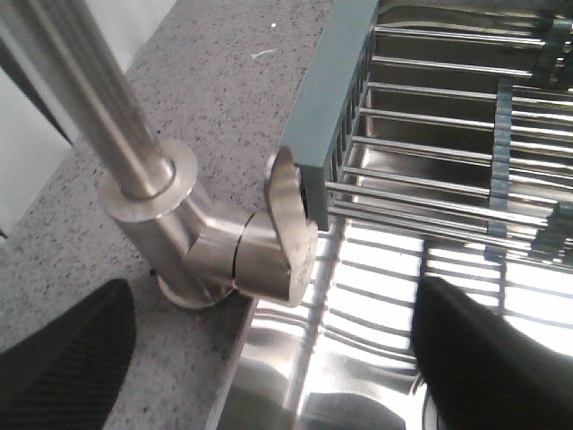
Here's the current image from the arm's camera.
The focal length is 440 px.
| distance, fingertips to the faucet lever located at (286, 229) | 0.061 meters. |
